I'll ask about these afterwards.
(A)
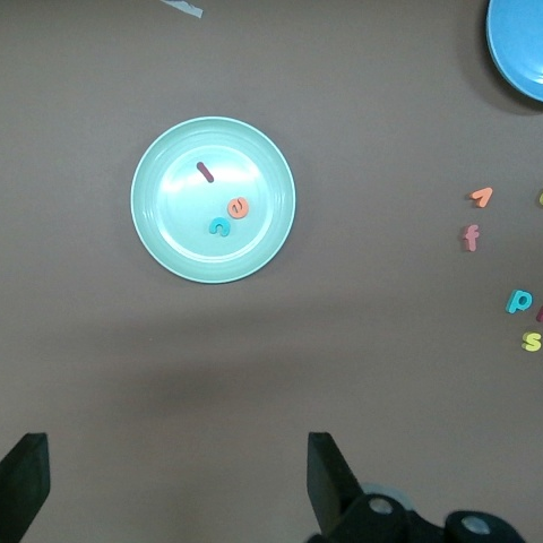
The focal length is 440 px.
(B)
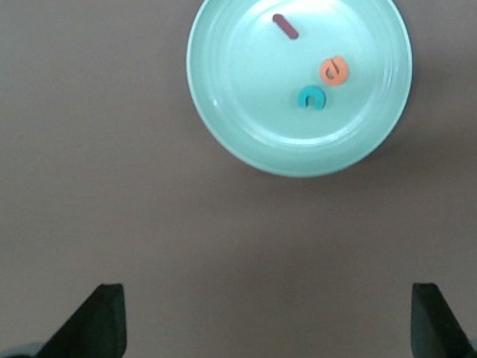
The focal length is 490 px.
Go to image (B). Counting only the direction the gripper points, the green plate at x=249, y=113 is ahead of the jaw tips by 29.2 cm.
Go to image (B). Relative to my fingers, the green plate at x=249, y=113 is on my left.
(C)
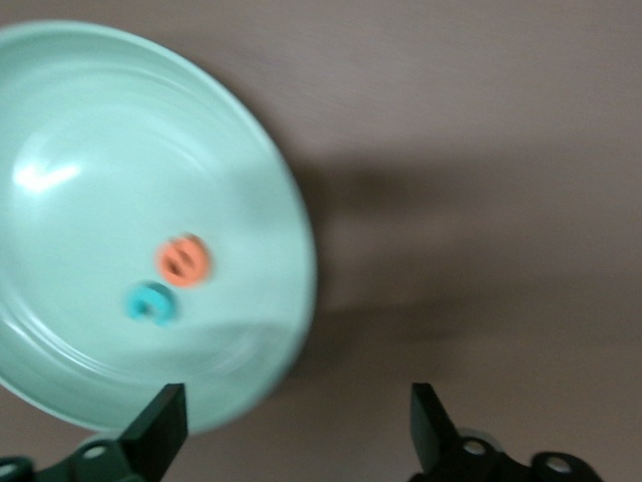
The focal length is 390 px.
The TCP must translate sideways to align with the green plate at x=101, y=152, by 9.5 cm left.
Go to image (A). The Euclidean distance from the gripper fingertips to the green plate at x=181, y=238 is 39.9 cm.
